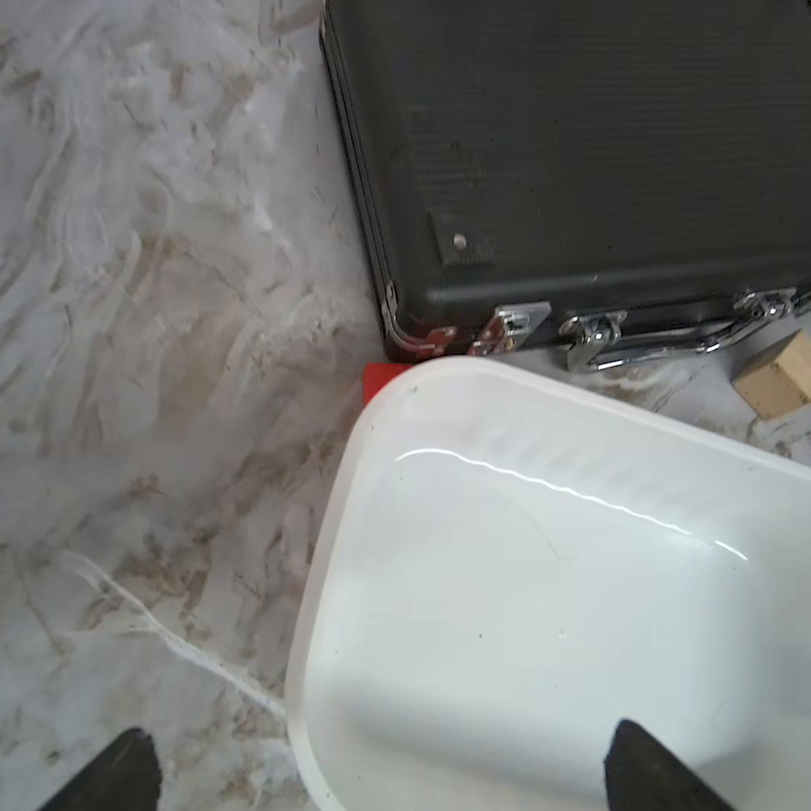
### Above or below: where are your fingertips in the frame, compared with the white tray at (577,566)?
below

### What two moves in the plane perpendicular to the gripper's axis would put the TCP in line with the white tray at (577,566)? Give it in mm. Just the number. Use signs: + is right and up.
(96, -68)

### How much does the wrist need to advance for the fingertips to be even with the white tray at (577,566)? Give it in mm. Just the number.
137

